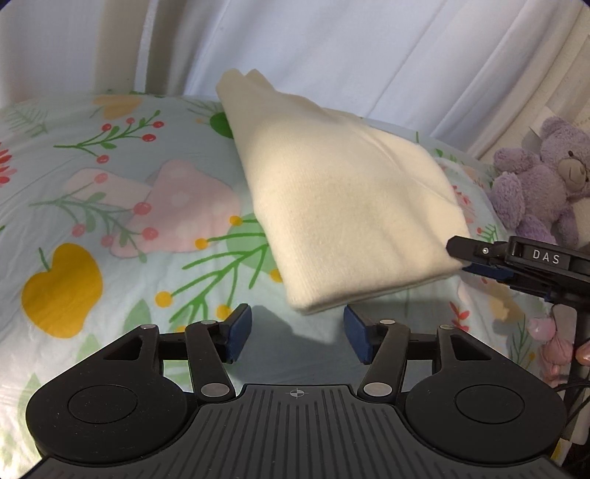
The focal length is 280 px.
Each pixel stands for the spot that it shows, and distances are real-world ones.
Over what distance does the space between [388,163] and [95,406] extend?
26.1cm

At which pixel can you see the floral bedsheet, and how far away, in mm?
(111, 206), 167 mm

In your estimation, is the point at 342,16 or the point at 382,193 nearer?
the point at 382,193

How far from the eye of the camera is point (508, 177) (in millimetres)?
388

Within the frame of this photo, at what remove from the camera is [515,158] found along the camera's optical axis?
0.44 m

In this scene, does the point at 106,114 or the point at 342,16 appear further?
the point at 342,16

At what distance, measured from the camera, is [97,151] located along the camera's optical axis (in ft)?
0.64

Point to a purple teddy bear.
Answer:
(542, 181)

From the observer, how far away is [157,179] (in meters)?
0.20

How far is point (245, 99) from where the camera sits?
237 millimetres

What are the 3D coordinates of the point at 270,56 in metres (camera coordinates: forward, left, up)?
(0.334, 0.036, 0.272)

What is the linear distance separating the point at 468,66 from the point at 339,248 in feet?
1.73

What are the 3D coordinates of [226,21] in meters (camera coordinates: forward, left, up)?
(0.261, 0.088, 0.285)

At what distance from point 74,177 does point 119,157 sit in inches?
1.82

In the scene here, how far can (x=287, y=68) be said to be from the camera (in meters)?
0.36

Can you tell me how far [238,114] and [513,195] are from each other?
1.538ft

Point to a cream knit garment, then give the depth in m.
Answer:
(343, 206), 0.191 m

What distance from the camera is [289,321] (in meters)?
0.17

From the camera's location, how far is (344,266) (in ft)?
0.54
